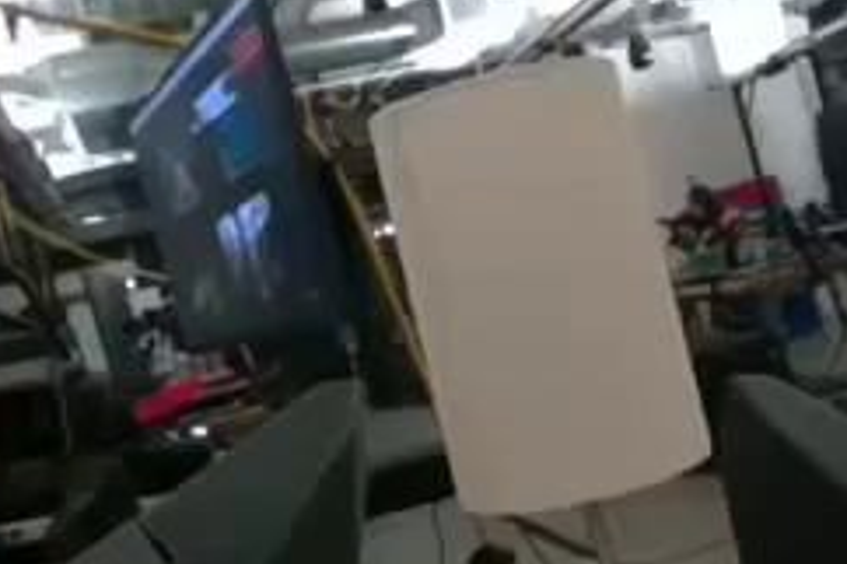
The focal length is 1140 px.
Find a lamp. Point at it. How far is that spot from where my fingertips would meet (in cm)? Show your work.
Where the fingertips would meet: at (560, 417), depth ≈ 10.9 cm
Lamp: at (509, 152), depth ≈ 64.2 cm
Forward = object depth − fingertip depth = 64.2 − 10.9 = 53.3 cm
Right of the fingertips ≈ 2.3 cm
Down from the fingertips ≈ -5.9 cm
Total distance = √(forward² + right² + down²) = √(53.3² + 2.3² + (-5.9)²) = 53.7 cm
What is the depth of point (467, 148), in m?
0.647
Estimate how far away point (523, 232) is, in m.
0.639
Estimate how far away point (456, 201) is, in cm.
65.2
